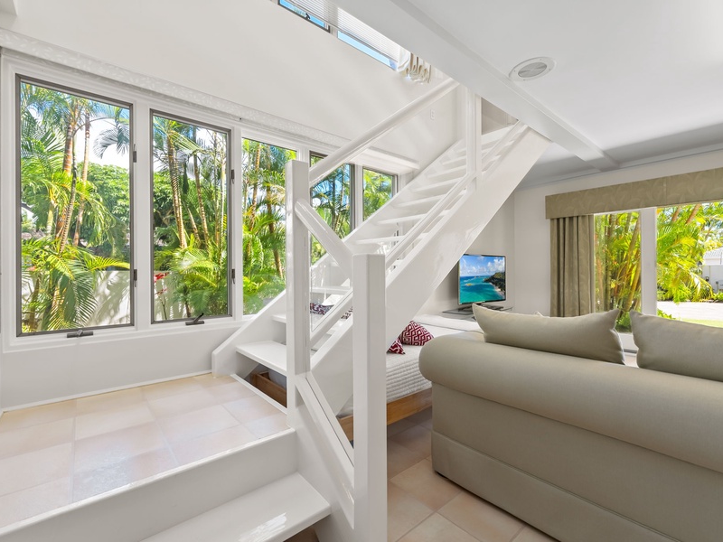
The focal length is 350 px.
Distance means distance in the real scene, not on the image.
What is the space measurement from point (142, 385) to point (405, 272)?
1.77m

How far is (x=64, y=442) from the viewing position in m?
1.48

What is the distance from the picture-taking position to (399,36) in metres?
1.74

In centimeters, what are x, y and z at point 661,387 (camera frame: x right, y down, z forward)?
(100, 39, 118)

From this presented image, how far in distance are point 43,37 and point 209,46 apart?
918 millimetres

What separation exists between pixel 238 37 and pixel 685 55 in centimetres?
287

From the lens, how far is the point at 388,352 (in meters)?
2.32

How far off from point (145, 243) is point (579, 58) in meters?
2.86

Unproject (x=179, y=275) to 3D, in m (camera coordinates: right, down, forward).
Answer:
(-1.27, 0.04, 2.42)

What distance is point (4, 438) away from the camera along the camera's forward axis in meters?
1.50

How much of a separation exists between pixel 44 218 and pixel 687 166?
5.51m

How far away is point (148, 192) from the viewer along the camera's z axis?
2256 millimetres

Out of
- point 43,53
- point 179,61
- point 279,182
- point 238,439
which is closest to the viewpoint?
point 238,439

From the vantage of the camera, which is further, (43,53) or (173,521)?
(43,53)

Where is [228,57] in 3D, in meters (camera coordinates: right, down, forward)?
(-0.97, -1.55, 2.52)

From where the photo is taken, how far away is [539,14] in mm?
1652

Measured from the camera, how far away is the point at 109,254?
84.6 inches

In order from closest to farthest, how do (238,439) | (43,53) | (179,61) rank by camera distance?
1. (238,439)
2. (43,53)
3. (179,61)

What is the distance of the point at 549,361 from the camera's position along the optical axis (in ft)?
4.74

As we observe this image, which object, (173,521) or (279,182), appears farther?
(279,182)

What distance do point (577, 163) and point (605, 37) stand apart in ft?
8.74

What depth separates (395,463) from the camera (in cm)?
205

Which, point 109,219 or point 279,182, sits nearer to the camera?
point 109,219
